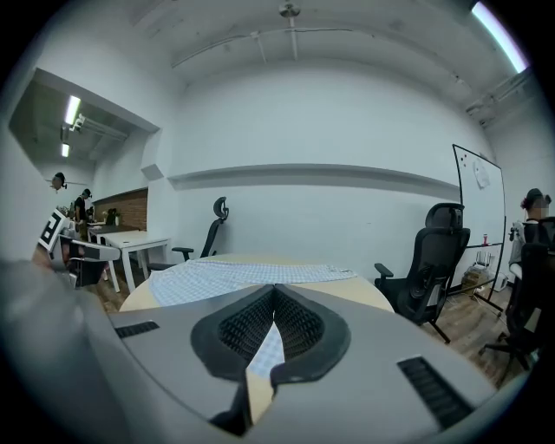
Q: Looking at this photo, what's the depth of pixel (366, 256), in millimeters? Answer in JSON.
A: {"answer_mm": 1107}
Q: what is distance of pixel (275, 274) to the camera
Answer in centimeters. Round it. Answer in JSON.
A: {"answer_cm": 59}
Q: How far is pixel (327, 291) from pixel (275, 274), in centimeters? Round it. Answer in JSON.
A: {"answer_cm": 25}
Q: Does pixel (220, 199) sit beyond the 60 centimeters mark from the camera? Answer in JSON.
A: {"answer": true}
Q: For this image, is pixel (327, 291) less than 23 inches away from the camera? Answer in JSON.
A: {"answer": true}
